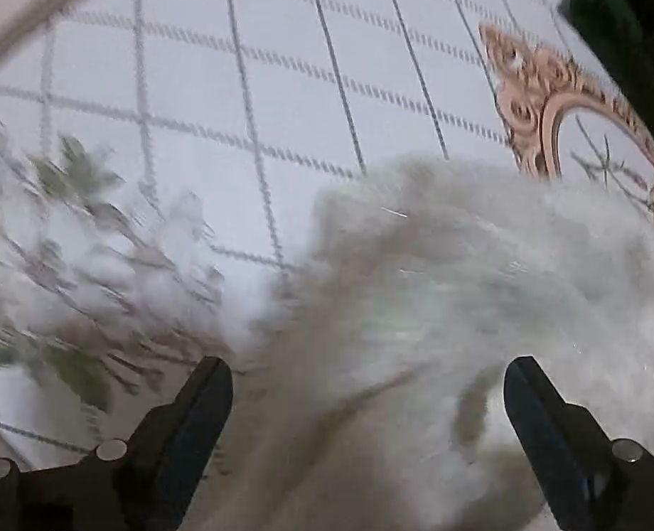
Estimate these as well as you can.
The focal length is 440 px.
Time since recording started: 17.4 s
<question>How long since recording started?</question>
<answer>17.4 s</answer>
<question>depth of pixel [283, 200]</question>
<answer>Approx. 9.0 inches.</answer>
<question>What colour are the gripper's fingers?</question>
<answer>The gripper's fingers are black.</answer>
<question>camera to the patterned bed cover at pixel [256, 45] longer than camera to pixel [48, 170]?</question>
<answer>Yes.</answer>
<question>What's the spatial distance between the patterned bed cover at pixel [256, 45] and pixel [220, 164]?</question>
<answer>Approx. 3.1 inches.</answer>
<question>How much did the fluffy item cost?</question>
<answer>I can't tell its price from the photo.</answer>
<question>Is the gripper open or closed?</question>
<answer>The gripper is open, with its fingers spread apart.</answer>
